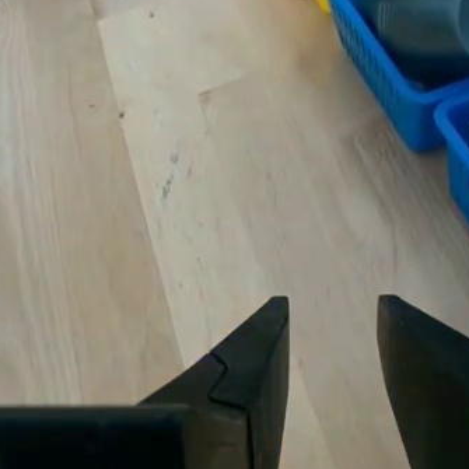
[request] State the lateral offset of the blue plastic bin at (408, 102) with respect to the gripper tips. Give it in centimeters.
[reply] For the blue plastic bin at (408, 102): 3.7 centimeters to the right.
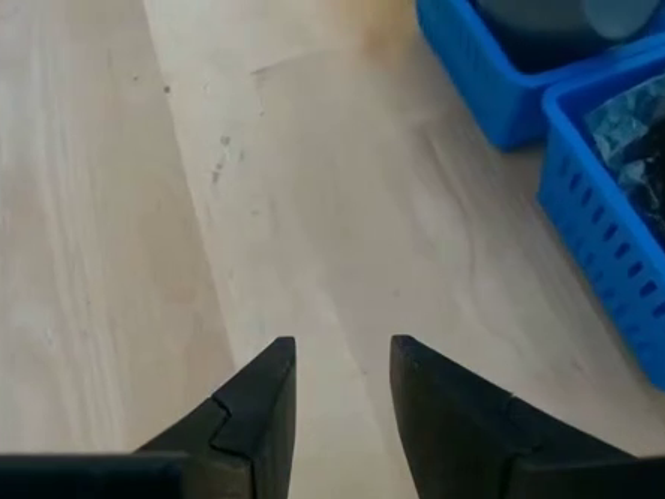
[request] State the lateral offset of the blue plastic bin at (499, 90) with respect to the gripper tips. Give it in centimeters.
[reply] For the blue plastic bin at (499, 90): 6.6 centimeters to the right.
